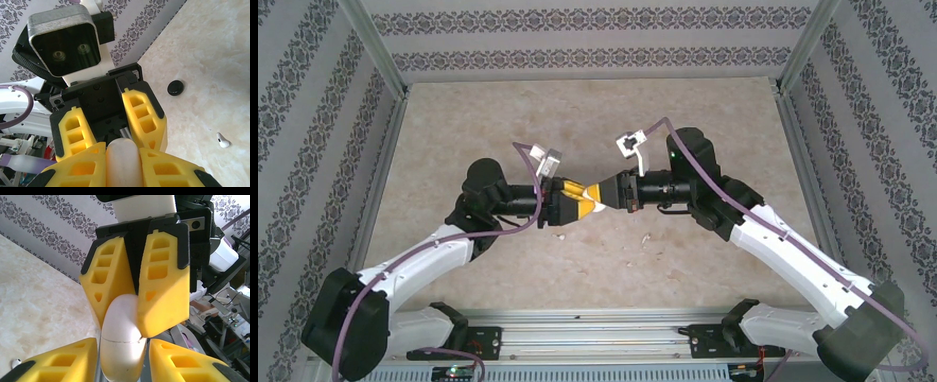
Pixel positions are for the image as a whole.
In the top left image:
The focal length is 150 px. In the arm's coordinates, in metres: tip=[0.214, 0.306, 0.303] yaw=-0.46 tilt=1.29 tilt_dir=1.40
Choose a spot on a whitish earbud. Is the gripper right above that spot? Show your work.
Whitish earbud: at (223, 141)
Where the gripper would land: (126, 152)
Error right in the image: about 0.000 m
Error up in the image: about 0.096 m
Image right, in the arm's axes = (cos(yaw), sin(yaw)) = (cos(-0.46), sin(-0.46)) = (0.896, -0.444)
Image up, in the arm's axes = (-sin(yaw), cos(yaw)) = (0.444, 0.896)
Move = error right * image right + error up * image up = 0.000 * (0.896, -0.444) + 0.096 * (0.444, 0.896) = (0.043, 0.086) m
Goal = tip + move = (0.214, 0.306) + (0.043, 0.086) = (0.257, 0.392) m
Length of the move = sqrt(0.043^2 + 0.086^2) = 0.096 m
Lined up (within 0.02 m)? 0.096 >= 0.02, so no
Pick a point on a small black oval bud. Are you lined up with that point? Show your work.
Small black oval bud: at (175, 87)
Where the gripper would land: (126, 152)
Error right in the image: about -0.054 m (measured in the arm's xy plane; from this camera angle, the point appears right of the landing spot)
Error up in the image: about 0.272 m
Image right, in the arm's axes = (cos(yaw), sin(yaw)) = (cos(-0.46), sin(-0.46)) = (0.896, -0.444)
Image up, in the arm's axes = (-sin(yaw), cos(yaw)) = (0.444, 0.896)
Move = error right * image right + error up * image up = -0.054 * (0.896, -0.444) + 0.272 * (0.444, 0.896) = (0.072, 0.268) m
Goal = tip + move = (0.214, 0.306) + (0.072, 0.268) = (0.286, 0.574) m
Length of the move = sqrt(0.072^2 + 0.268^2) = 0.278 m
Lined up (within 0.02 m)? 0.278 >= 0.02, so no
